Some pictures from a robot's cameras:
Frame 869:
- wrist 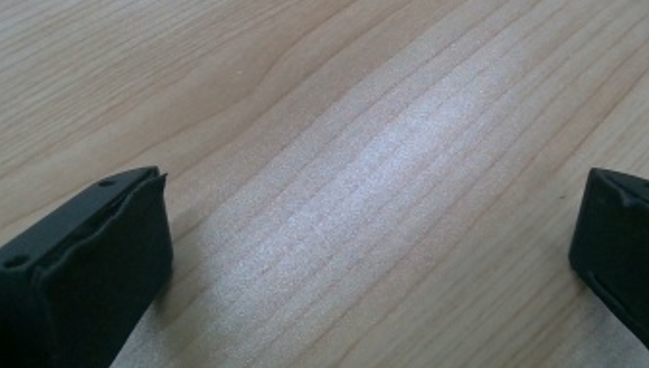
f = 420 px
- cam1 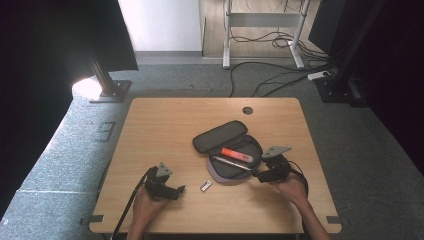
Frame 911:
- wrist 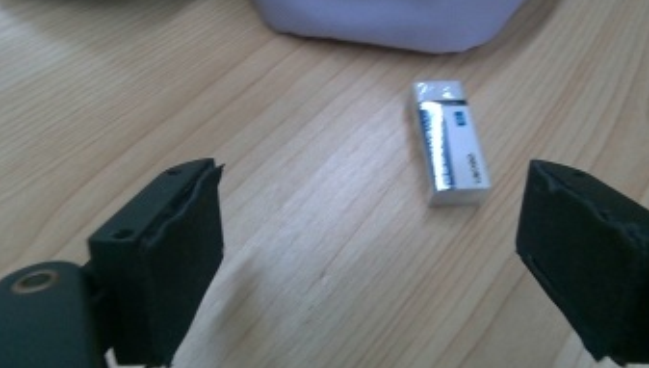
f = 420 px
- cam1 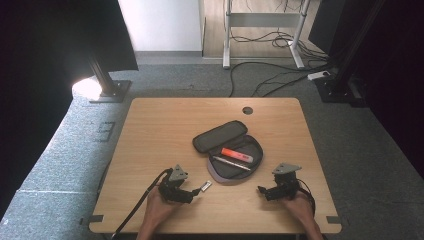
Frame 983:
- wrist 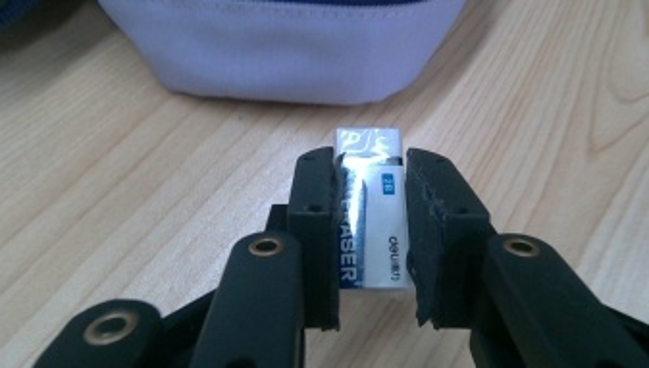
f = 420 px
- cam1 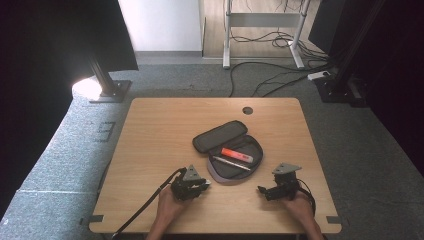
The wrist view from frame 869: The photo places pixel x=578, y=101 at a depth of 11.2 cm.
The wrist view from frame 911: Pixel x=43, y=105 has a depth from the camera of 14.9 cm.
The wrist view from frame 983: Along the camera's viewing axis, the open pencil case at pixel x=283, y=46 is 12.7 cm out.
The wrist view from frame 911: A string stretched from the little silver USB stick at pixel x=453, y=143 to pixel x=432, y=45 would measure 4.4 cm.
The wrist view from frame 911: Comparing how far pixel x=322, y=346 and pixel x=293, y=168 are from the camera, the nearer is pixel x=322, y=346.
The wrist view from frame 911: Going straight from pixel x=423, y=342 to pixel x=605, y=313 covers 5.3 cm.
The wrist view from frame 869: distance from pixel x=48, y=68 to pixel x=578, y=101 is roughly 14.8 cm
